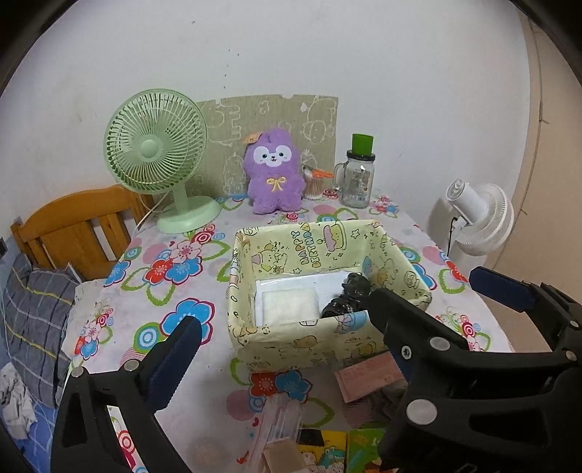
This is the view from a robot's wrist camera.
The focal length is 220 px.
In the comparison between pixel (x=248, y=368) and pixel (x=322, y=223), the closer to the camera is pixel (x=248, y=368).
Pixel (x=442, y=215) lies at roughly 78.9 cm from the camera.
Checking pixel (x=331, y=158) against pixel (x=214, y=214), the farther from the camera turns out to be pixel (x=331, y=158).
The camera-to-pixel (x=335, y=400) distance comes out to 20.2 cm.
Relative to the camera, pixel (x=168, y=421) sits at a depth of 16.7 cm.
